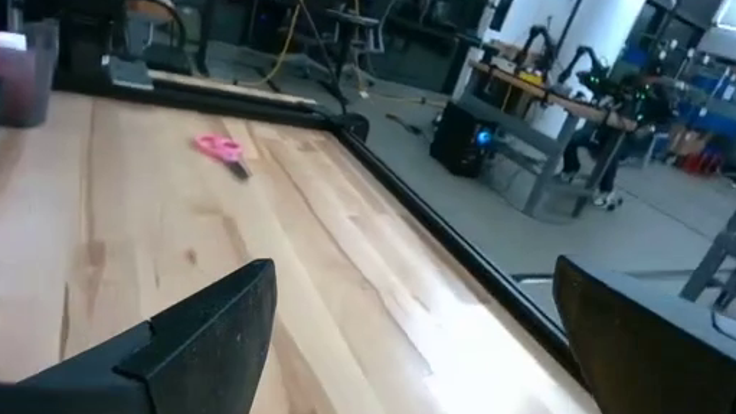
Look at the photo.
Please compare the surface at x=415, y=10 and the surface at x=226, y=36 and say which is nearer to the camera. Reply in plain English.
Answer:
Pretty sure it's the surface at x=226, y=36.
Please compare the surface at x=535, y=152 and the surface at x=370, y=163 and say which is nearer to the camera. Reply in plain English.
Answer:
Pretty sure it's the surface at x=370, y=163.
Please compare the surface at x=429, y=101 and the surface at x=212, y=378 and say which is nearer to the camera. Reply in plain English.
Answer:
Pretty sure it's the surface at x=212, y=378.
